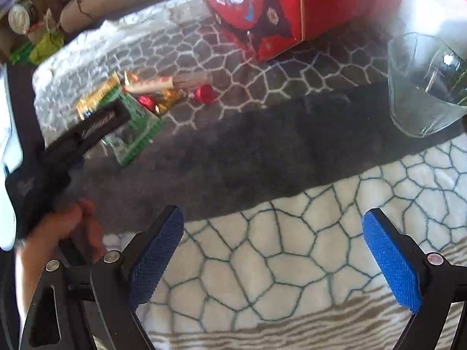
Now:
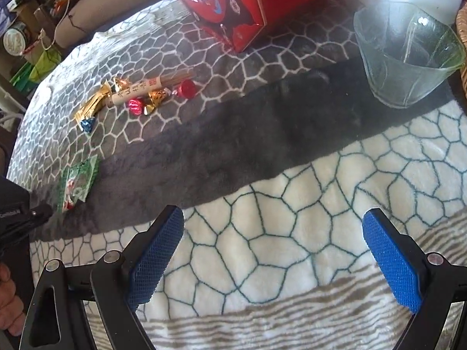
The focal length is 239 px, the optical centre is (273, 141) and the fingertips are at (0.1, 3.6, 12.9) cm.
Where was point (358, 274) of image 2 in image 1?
[372, 293]
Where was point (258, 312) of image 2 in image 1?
[271, 329]
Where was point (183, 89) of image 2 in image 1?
[201, 93]
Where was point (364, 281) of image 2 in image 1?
[378, 300]
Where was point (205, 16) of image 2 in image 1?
[230, 20]
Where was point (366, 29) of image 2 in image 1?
[396, 58]
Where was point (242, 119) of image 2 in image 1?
[264, 132]
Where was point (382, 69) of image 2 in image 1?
[407, 98]
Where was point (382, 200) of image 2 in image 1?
[397, 225]
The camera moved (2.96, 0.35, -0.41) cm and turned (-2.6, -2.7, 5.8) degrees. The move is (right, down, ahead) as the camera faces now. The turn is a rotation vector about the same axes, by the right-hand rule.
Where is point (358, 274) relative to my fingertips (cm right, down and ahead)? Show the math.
Same point in image 1: (372, 293)
Lens distortion: too large to triangulate
Depth by eye: about 14.6 cm
Right of the camera: about 6.2 cm
Down from the camera: about 9.6 cm
From the fingertips = (right, down, depth) - fingertips = (6.2, 9.6, 14.6) - (0.1, 3.6, 12.9) = (6.1, 6.0, 1.7) cm
Between the fingers? no
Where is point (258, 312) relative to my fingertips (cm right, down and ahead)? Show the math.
Same point in image 1: (271, 329)
Lens distortion: too large to triangulate
Depth by eye: about 14.5 cm
Right of the camera: about -1.1 cm
Down from the camera: about 12.8 cm
From the fingertips = (right, down, depth) - fingertips = (-1.1, 12.8, 14.5) - (0.1, 3.6, 12.9) = (-1.2, 9.2, 1.6) cm
Between the fingers? no
